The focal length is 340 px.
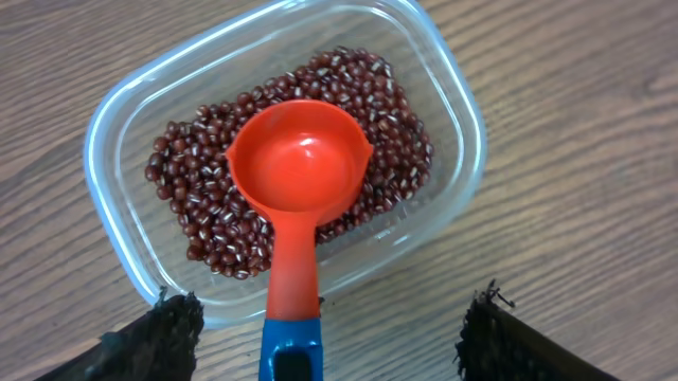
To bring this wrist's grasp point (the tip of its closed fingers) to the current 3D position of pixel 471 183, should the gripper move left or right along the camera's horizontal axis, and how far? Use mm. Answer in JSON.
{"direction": "right", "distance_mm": 55}

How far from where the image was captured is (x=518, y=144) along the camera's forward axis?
0.707ft

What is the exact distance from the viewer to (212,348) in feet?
0.682

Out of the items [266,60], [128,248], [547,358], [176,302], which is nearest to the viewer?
[547,358]

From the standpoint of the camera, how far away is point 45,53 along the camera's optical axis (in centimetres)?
21.9

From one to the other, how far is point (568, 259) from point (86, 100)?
31.9cm

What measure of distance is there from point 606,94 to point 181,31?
0.275 metres

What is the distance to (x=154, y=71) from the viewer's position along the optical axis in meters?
0.141

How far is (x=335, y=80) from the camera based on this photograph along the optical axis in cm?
18.2

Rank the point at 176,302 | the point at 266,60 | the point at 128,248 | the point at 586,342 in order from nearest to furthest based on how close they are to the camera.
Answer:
the point at 176,302, the point at 128,248, the point at 266,60, the point at 586,342

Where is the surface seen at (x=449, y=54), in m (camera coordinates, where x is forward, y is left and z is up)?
(0.142, -0.047, 0.056)

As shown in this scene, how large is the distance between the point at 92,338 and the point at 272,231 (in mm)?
136

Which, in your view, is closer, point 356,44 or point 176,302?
point 176,302

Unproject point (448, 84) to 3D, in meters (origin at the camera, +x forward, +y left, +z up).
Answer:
(0.145, -0.048, 0.044)

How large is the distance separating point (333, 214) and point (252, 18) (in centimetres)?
9.0

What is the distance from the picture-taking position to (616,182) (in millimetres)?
214

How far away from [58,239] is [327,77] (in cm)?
19.3

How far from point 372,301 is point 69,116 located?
0.223 m

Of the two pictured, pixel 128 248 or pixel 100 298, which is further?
pixel 100 298

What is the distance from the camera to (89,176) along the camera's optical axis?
5.43 inches

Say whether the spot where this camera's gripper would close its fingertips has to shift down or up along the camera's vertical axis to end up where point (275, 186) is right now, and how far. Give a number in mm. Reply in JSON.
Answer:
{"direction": "up", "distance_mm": 36}

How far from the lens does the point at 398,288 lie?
0.210m

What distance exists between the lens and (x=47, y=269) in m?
0.211

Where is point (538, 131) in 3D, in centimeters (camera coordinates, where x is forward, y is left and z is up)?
(21.6, -12.8, 3.6)

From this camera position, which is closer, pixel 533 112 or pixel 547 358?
pixel 547 358

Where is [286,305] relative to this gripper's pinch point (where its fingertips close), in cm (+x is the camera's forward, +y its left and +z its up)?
(3.3, 1.8, -0.8)

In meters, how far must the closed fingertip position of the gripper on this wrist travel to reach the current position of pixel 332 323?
0.123
